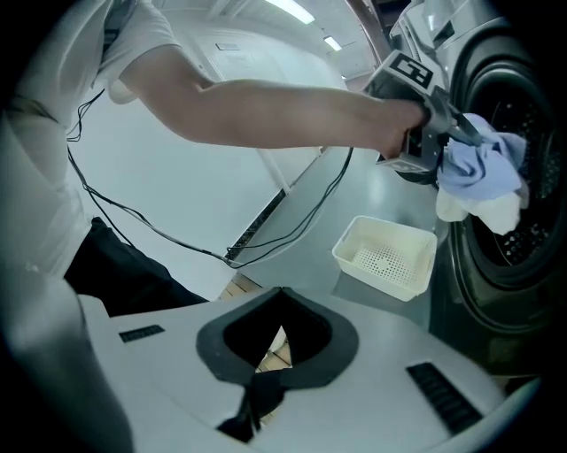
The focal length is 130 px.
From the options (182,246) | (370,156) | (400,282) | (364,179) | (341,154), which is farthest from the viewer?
(341,154)

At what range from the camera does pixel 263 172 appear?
1.232 m

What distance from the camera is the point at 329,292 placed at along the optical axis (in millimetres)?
553

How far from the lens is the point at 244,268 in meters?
0.924

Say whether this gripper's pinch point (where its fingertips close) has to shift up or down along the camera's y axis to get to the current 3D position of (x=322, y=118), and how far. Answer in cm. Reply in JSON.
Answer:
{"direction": "up", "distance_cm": 16.2}

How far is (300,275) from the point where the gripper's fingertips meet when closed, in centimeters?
63.4

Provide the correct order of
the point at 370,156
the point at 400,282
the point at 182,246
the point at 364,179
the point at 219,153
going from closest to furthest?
the point at 400,282
the point at 182,246
the point at 219,153
the point at 364,179
the point at 370,156

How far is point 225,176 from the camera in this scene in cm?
96.3

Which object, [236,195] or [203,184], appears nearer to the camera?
[203,184]

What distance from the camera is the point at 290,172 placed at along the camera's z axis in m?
1.525

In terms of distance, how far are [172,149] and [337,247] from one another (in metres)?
1.148

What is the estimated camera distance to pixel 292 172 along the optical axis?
1561 millimetres

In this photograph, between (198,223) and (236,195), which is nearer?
(198,223)

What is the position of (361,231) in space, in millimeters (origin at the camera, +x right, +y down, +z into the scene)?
(387, 45, 620)

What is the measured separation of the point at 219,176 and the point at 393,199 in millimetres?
1255

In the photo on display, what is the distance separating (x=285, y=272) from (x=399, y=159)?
73.6cm

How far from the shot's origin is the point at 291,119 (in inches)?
4.63

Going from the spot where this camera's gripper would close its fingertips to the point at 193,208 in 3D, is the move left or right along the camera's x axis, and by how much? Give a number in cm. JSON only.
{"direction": "left", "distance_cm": 62.1}

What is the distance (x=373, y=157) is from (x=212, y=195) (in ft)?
5.402

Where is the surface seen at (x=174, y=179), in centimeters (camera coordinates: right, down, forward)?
(-71.8, -28.5, 70.4)

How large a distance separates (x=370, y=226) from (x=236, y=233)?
0.950 metres

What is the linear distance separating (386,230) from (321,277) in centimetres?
38.5

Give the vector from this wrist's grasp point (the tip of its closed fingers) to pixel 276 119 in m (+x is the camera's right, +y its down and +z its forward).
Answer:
(-0.001, -0.161, 0.012)

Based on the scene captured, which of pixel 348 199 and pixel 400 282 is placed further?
pixel 348 199

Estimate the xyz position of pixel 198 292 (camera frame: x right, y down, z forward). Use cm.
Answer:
(-64.7, 52.9, 83.5)

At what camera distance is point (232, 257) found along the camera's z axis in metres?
1.024

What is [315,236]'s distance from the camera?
840 millimetres
